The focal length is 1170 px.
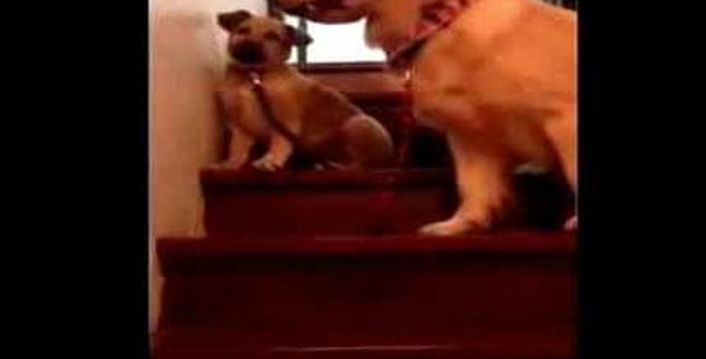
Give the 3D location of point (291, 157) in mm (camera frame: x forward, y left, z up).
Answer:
(2224, 117, 43)

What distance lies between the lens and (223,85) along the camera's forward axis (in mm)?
2276

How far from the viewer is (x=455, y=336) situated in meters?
1.66

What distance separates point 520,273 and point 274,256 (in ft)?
1.21

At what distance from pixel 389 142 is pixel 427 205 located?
0.66 ft

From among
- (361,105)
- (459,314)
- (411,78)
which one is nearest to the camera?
(459,314)

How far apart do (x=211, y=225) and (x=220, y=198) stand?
0.05 metres

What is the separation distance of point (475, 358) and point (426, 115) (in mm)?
608

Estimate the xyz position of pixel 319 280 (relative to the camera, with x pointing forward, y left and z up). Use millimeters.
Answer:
(1752, 50, -151)

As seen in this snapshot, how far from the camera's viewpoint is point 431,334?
1667 mm

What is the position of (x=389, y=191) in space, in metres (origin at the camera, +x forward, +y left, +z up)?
(2.10, -0.07, -0.02)

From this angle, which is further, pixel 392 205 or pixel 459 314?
pixel 392 205

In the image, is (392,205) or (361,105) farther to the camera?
(361,105)

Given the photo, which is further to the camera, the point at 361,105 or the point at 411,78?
the point at 361,105

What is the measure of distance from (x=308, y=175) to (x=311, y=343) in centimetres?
54

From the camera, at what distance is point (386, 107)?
263 centimetres

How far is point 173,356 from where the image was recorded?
1.52 metres

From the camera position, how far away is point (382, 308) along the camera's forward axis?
5.69ft

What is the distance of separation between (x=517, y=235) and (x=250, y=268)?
1.34ft

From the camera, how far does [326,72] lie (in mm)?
2918

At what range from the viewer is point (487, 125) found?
1.94 meters

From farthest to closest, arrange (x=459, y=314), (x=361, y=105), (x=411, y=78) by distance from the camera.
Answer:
1. (x=361, y=105)
2. (x=411, y=78)
3. (x=459, y=314)

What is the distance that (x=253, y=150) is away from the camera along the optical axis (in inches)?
88.3
